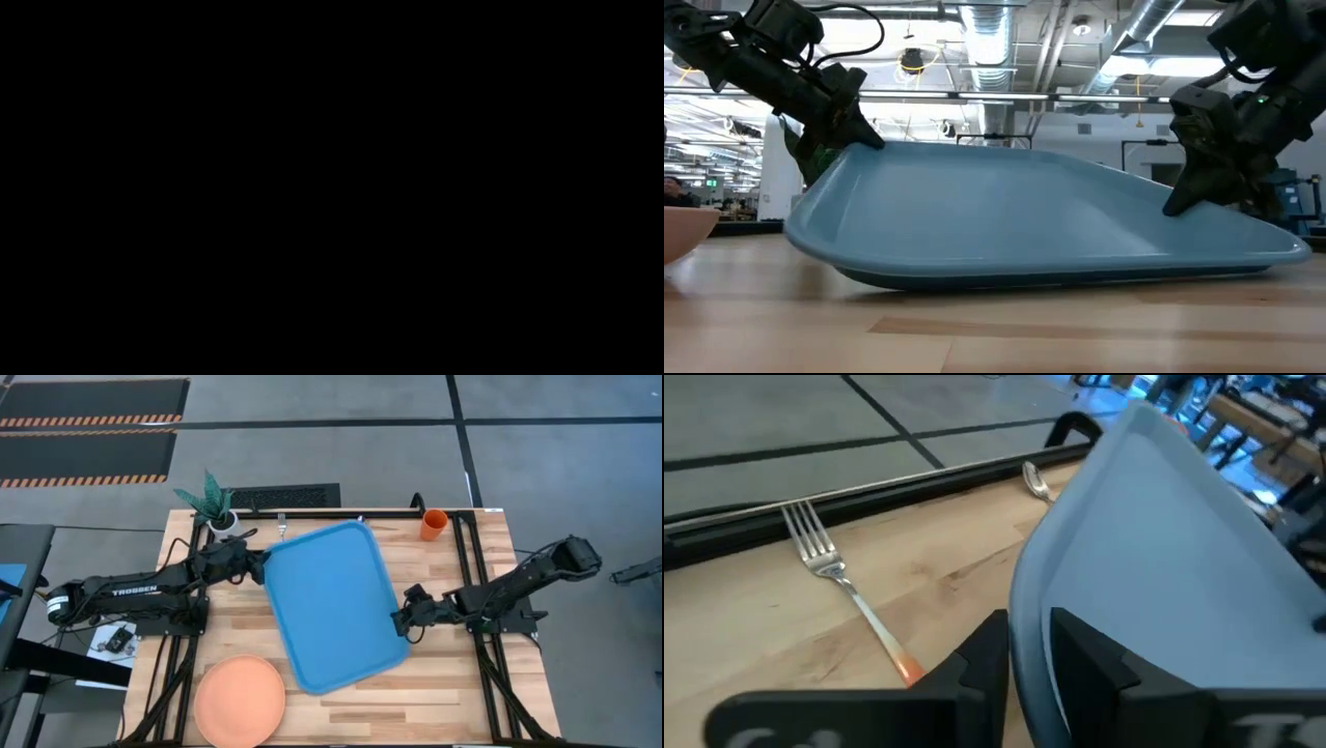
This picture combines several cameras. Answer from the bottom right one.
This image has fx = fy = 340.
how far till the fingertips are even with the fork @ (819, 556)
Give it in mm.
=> 162 mm
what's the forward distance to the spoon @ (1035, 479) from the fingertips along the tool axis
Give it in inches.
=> 14.2 in
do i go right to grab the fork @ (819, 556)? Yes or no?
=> No
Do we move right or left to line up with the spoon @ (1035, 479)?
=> Right
